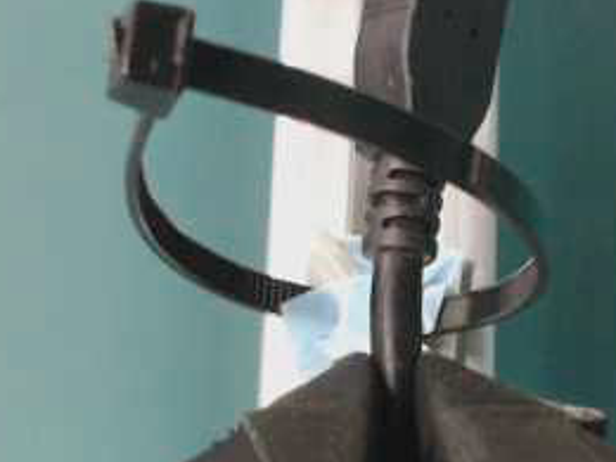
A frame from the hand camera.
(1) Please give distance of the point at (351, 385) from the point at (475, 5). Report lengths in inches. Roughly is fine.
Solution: 2
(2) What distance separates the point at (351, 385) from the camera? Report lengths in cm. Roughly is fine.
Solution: 14
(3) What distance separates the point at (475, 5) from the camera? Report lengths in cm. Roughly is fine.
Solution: 17
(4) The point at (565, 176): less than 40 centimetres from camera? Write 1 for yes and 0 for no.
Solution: 1
